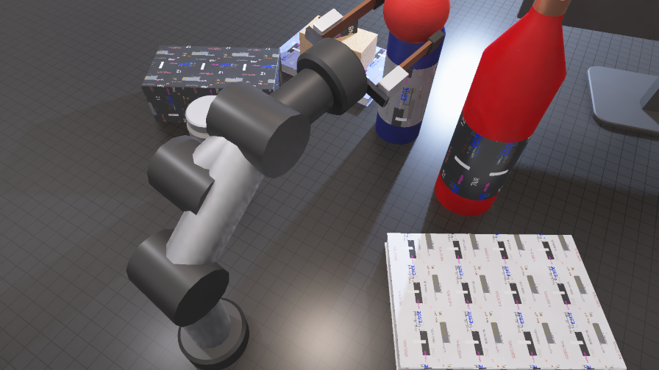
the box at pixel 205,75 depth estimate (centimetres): 66
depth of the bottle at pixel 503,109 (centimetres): 44
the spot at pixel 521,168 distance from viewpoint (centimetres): 66
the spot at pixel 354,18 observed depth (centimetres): 45
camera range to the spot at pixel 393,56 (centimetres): 57
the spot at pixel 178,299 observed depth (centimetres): 32
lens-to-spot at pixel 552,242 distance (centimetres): 54
